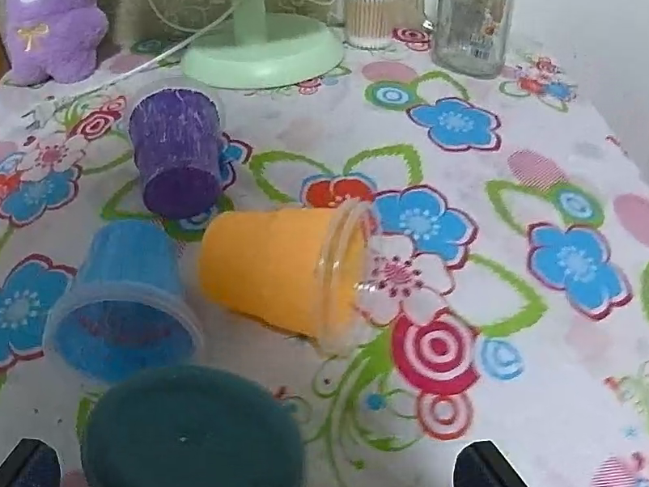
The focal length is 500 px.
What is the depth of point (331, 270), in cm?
22.6
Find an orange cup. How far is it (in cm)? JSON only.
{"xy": [293, 268], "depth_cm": 23.2}
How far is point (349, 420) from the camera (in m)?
0.24
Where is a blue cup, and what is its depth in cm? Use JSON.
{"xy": [122, 319], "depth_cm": 28.2}
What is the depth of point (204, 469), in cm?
12.5
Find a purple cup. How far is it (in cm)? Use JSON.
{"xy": [176, 137], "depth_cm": 31.4}
